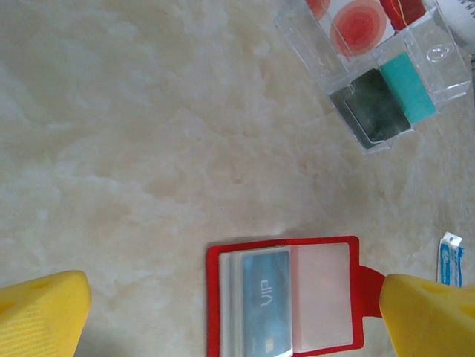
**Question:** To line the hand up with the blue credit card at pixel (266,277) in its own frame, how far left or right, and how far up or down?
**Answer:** 0.026 meters right / 0.108 meters down

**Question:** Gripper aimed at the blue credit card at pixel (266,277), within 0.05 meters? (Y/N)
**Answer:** N

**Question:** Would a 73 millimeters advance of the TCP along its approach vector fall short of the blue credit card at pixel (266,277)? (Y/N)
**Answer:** Y

